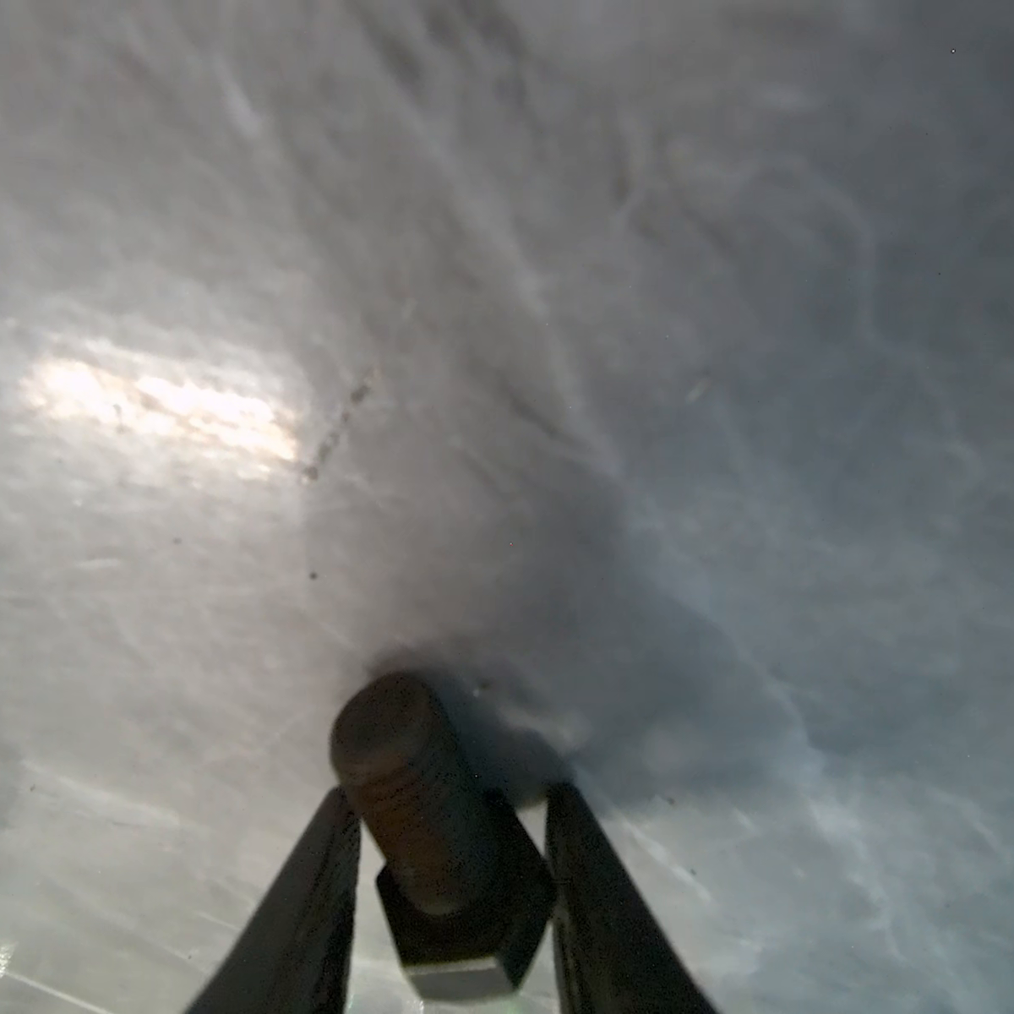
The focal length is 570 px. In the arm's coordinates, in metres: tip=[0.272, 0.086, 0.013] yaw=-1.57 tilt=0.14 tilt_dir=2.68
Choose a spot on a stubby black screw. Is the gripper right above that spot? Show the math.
Stubby black screw: at (439, 843)
Spot straight below the gripper: (444, 817)
Offset right in the image: about 0.000 m
Offset up in the image: about 0.015 m (as if seen from straight overhead; perspective puts the point's pixel below the landing spot)
Image right, in the arm's axes = (cos(yaw), sin(yaw)) = (cos(-1.57), sin(-1.57)) = (0.001, -1.000)
Image up, in the arm's axes = (-sin(yaw), cos(yaw)) = (1.000, 0.001)
Move = offset right * image right + offset up * image up = 0.000 * (0.001, -1.000) + 0.015 * (1.000, 0.001) = (0.015, 0.000) m
New position = tip + move = (0.272, 0.086) + (0.015, 0.000) = (0.287, 0.086) m
Length of the move = sqrt(0.015^2 + 0.000^2) = 0.015 m
Lined up (within 0.02 m)? 0.015 < 0.02, so yes
